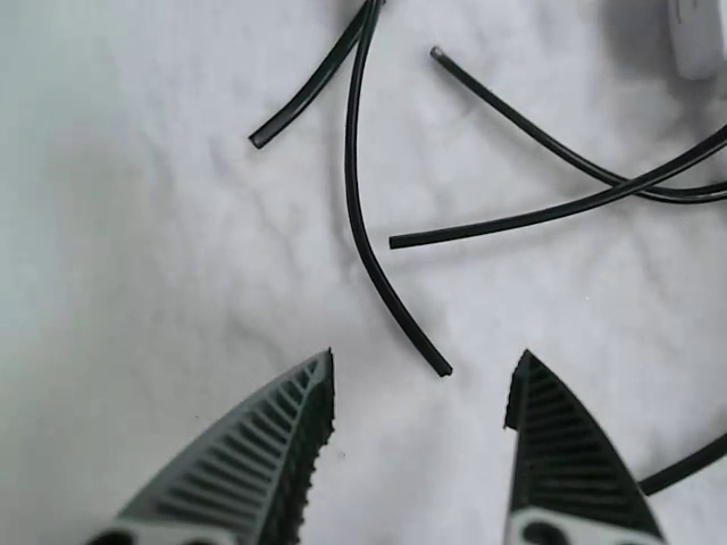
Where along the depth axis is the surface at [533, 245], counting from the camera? around 15.3cm
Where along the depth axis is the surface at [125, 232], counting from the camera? around 17.5cm
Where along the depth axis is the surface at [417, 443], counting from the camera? around 15.6cm
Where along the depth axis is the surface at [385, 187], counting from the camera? around 16.1cm
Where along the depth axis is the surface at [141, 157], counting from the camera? around 17.6cm
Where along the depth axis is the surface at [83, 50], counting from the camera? around 18.2cm
